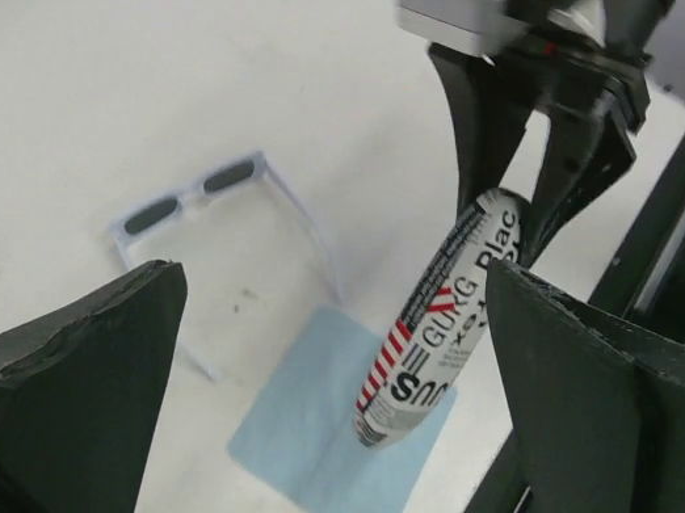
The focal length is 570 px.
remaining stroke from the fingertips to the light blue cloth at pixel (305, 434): 66 millimetres.
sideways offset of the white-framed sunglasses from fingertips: Left by 127 millimetres.
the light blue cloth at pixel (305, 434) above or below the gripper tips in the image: Below.
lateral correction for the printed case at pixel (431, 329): Right by 46 millimetres.
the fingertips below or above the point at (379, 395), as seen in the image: Above.
